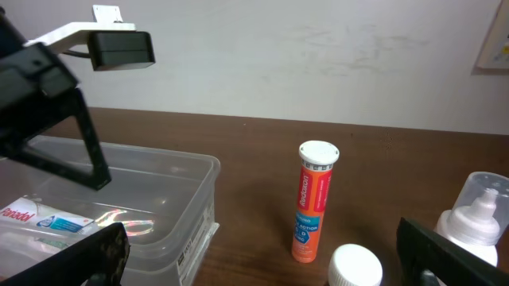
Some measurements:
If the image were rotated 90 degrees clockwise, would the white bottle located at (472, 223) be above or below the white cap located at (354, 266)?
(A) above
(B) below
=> (B)
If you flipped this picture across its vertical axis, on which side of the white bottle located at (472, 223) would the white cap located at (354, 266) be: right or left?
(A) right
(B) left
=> (A)
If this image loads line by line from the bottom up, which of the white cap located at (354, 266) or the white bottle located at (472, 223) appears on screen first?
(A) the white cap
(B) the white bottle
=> (A)
